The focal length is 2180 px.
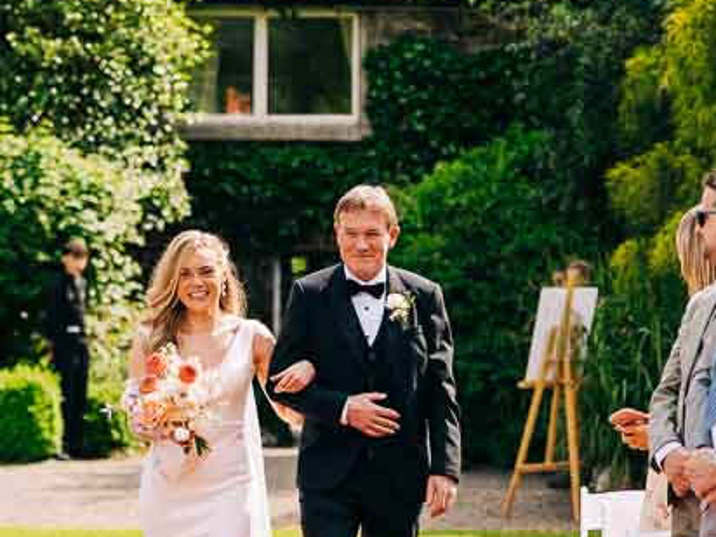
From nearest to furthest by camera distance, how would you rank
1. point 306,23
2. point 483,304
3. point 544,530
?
point 544,530, point 483,304, point 306,23

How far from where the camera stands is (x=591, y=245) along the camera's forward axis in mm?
24183

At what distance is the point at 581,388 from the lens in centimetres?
2027

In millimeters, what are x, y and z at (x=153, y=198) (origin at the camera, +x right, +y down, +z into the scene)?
(-2452, -837, 26228)

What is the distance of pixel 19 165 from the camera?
24.6m

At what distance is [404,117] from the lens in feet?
90.8

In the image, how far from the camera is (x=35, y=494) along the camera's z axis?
2055 cm

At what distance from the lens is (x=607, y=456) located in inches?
792

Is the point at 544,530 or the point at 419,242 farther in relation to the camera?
the point at 419,242

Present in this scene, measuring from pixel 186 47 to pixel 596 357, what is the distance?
899 cm

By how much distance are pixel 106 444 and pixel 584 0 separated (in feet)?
25.5

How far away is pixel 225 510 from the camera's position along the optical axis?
1009cm

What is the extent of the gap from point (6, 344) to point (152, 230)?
122 inches

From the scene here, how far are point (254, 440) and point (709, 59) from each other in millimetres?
10540

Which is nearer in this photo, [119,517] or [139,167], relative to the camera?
[119,517]

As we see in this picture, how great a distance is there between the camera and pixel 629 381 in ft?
64.2

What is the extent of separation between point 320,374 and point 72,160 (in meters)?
15.4

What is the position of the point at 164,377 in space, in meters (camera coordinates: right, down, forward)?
(-0.88, 0.49, 9.87)

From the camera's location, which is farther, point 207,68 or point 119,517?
point 207,68

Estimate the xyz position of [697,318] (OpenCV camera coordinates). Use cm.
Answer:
(138, 21, 898)

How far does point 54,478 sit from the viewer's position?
2176 cm

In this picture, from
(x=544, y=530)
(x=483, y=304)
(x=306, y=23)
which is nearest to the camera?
(x=544, y=530)

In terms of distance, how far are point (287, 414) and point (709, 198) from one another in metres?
2.10
